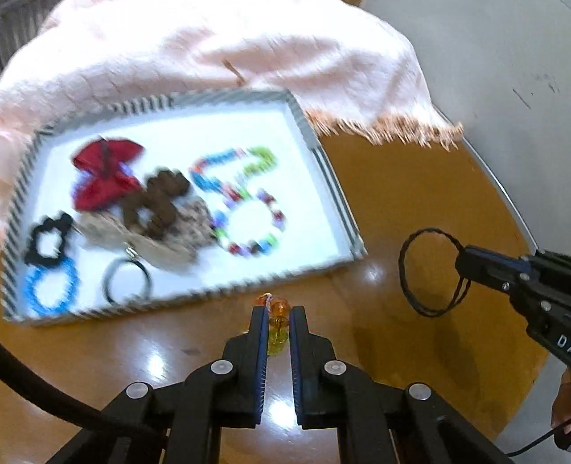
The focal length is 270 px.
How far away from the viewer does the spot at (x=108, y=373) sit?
169 mm
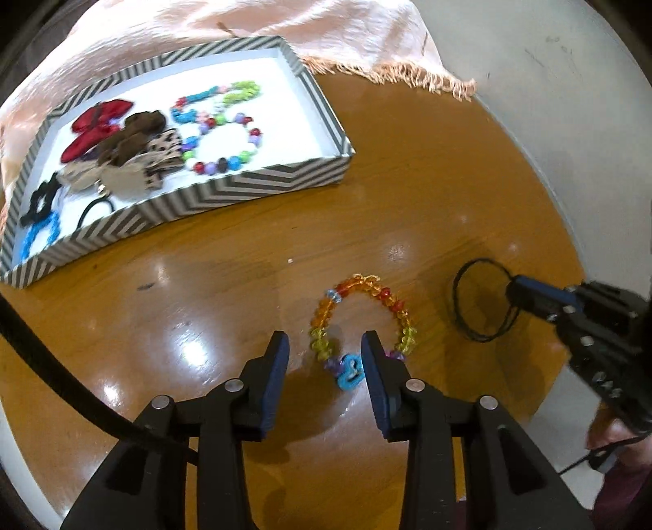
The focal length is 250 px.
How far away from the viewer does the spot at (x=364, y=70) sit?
258 mm
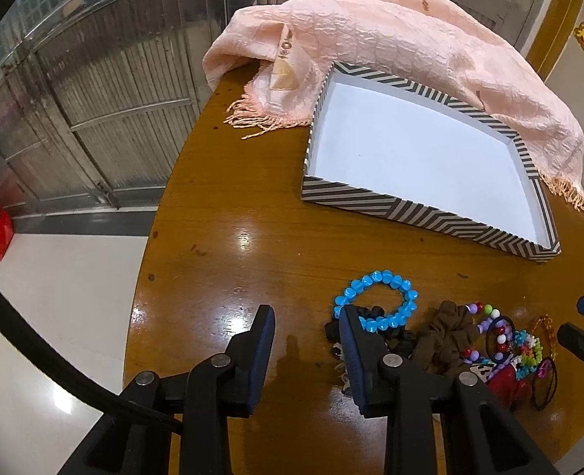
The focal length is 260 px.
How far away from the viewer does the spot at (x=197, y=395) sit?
60 mm
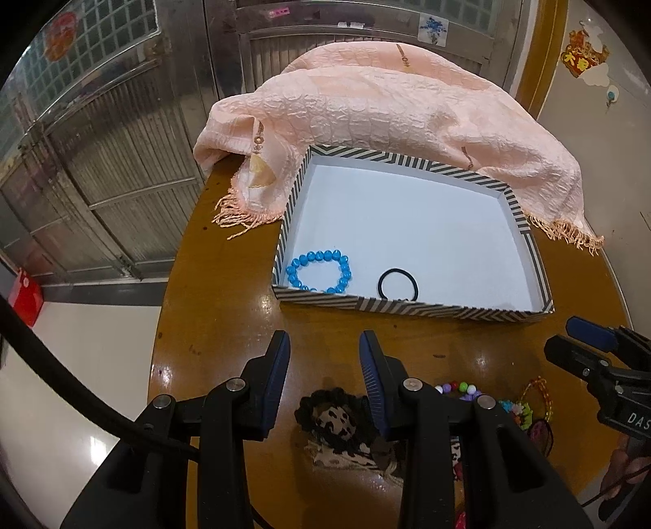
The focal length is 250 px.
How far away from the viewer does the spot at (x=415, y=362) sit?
218 mm
